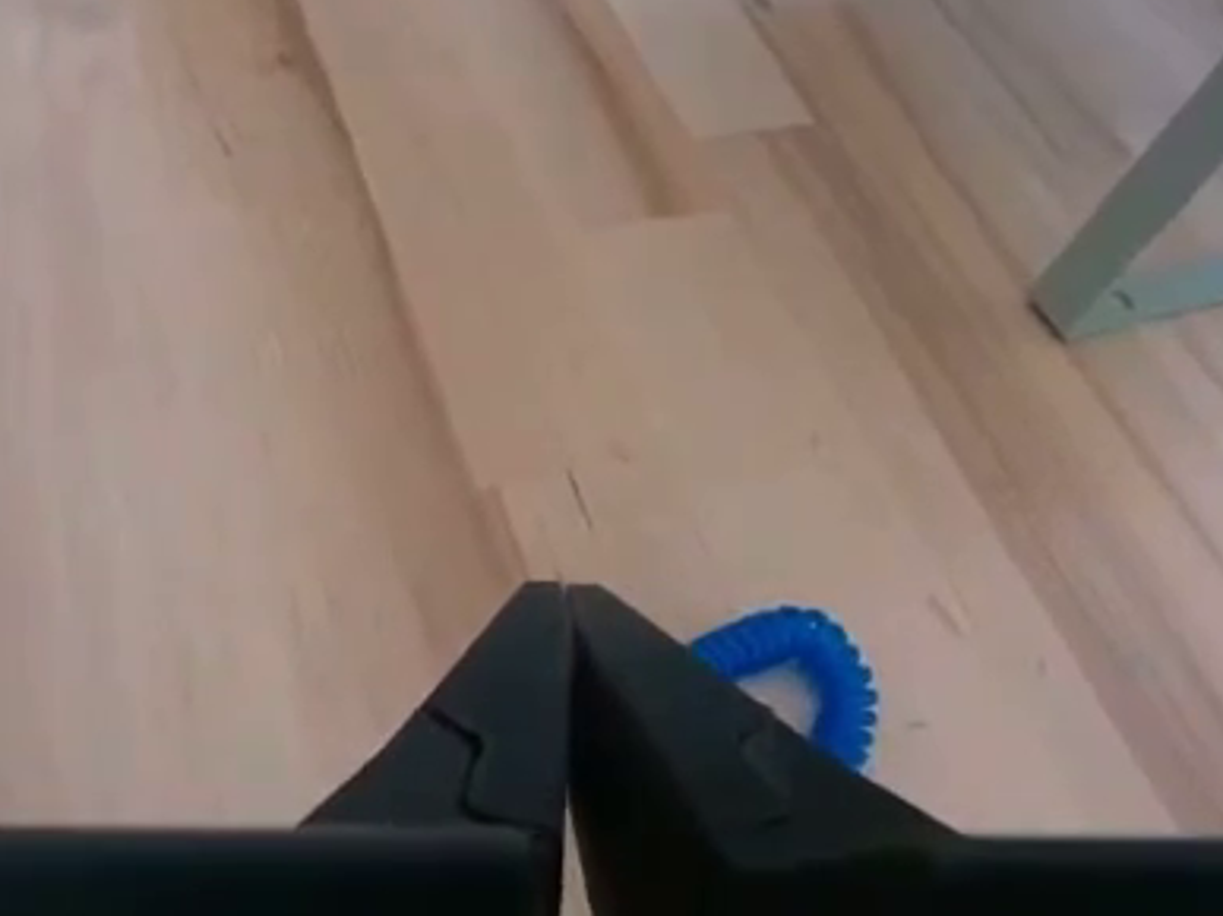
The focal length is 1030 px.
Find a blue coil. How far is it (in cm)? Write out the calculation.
Position in the image: (782, 636)
Opposite edges: (741, 620), (873, 718)
Apparent span = √((873 − 741)² + (718 − 620)²) = 164 px
Actual span ≈ 3.0 cm
Depth = focal length × actual span / apparent span = 1030 × 3.0 / 164 = 18.8 cm
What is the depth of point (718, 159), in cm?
28.0
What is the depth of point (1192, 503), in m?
0.240
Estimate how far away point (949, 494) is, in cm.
23.2
